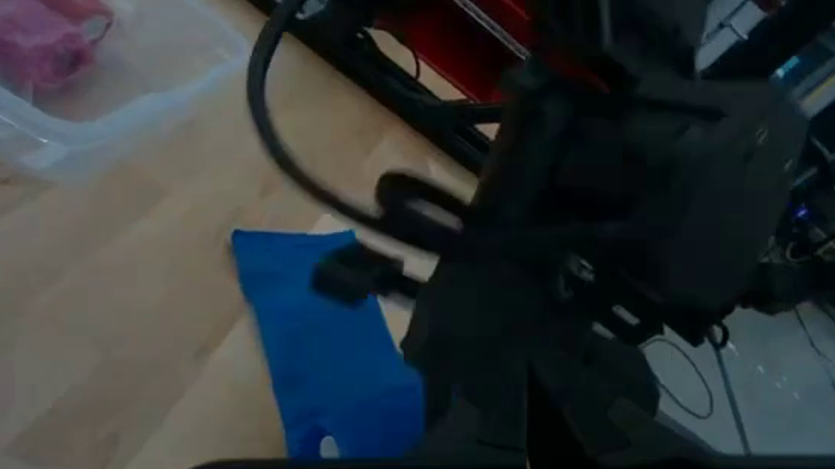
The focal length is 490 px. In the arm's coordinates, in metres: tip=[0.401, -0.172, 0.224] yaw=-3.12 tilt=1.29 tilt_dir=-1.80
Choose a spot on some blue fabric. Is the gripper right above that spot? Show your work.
Blue fabric: at (346, 384)
Spot straight below the gripper: below the image
Gap right in the image ≈ 0.046 m
Gap up in the image ≈ 0.130 m
Image right, in the arm's axes = (cos(yaw), sin(yaw)) = (cos(-3.12), sin(-3.12)) = (-1.000, -0.022)
Image up, in the arm's axes = (-sin(yaw), cos(yaw)) = (0.022, -1.000)
Move = gap right · image right + gap up · image up = 0.046 · (-1.000, -0.022) + 0.130 · (0.022, -1.000) = (-0.043, -0.131) m
New position = tip + move = (0.401, -0.172) + (-0.043, -0.131) = (0.358, -0.303) m
Distance to move = √((-0.043)² + (-0.131)²) = 0.138 m
Lined up (within 0.02 m)? 0.138 ≥ 0.02, so no
